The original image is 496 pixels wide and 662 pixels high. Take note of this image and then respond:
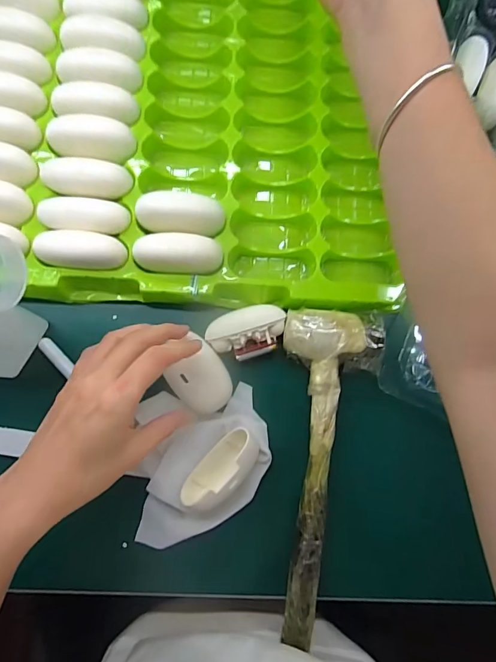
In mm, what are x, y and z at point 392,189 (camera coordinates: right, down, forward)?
(84, -83, 229)

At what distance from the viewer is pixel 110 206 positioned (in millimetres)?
306

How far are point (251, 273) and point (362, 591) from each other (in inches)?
11.28

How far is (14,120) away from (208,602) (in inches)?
17.67

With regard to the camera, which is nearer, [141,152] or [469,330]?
[469,330]

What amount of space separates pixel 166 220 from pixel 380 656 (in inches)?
17.46

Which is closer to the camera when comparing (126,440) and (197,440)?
(126,440)

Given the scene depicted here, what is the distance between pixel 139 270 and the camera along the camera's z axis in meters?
0.311

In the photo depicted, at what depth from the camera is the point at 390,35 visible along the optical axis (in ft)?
0.710

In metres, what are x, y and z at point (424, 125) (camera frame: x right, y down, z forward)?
(0.094, -0.110, 0.209)

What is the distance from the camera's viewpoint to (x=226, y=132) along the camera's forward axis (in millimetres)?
331

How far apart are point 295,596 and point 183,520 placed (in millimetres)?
102

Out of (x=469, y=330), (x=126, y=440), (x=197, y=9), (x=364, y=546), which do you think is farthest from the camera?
(x=197, y=9)

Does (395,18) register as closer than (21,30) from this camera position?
Yes

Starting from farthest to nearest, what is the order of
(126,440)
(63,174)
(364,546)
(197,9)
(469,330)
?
(197,9) > (364,546) > (63,174) > (126,440) > (469,330)

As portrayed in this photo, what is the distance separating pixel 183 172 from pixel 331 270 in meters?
0.161

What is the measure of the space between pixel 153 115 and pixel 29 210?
0.132 meters

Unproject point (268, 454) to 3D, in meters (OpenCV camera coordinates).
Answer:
(0.016, 0.097, 0.308)

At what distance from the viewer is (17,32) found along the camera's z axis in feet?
1.034

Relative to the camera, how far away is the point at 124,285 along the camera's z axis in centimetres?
31.2

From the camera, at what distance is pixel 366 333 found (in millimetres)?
307

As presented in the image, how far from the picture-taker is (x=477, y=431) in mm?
206

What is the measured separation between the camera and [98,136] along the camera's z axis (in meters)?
0.312
